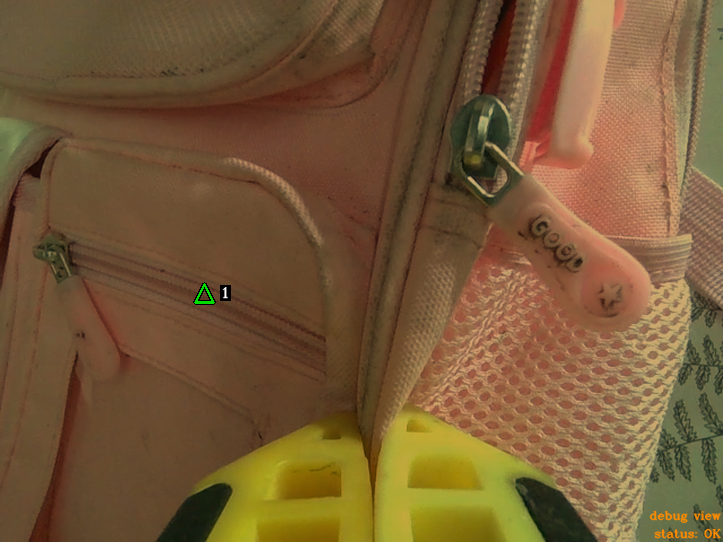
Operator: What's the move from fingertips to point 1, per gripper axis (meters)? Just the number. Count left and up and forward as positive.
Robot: (+0.040, +0.021, +0.022)
